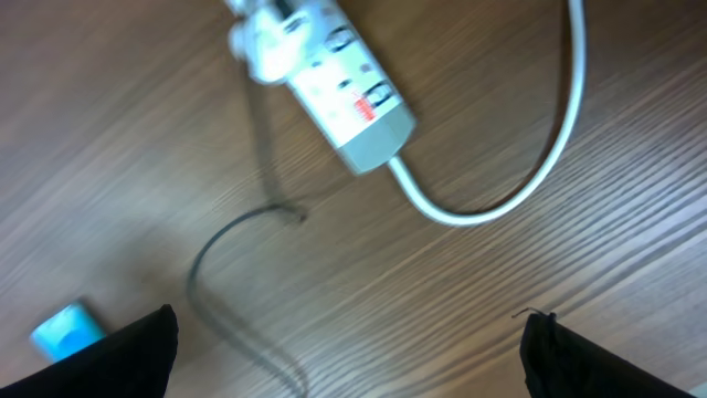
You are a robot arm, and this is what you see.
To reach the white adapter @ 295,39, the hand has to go left.
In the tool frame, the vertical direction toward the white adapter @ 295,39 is up.
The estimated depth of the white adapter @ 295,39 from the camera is 26 centimetres.
